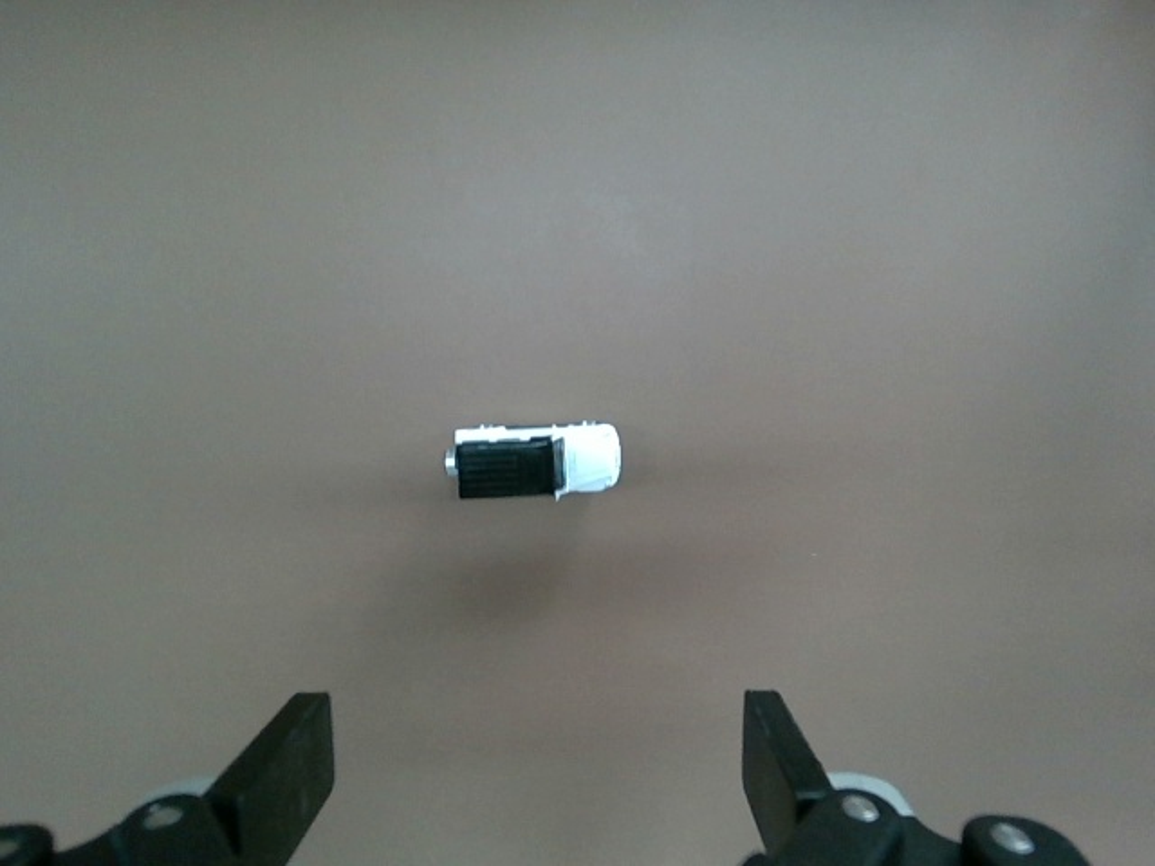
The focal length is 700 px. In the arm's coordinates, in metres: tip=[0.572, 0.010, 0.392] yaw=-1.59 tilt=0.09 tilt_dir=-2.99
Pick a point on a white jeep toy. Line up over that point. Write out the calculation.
White jeep toy: pixel (536, 460)
Spot straight below the gripper: (561, 441)
Gap right in the picture: about -0.018 m
Gap up in the picture: about -0.012 m
Picture right, in the arm's axes = (cos(yaw), sin(yaw)) = (cos(-1.59), sin(-1.59)) = (-0.019, -1.000)
Picture up, in the arm's axes = (-sin(yaw), cos(yaw)) = (1.000, -0.019)
Move = gap right * picture right + gap up * picture up = -0.018 * (-0.019, -1.000) + (-0.012) * (1.000, -0.019) = (-0.012, 0.018) m
Goal = tip + move = (0.572, 0.010) + (-0.012, 0.018) = (0.560, 0.028) m
Distance to move = sqrt((-0.012)^2 + 0.018^2) = 0.022 m
Lined up already (within 0.02 m)? 0.022 >= 0.02, so no
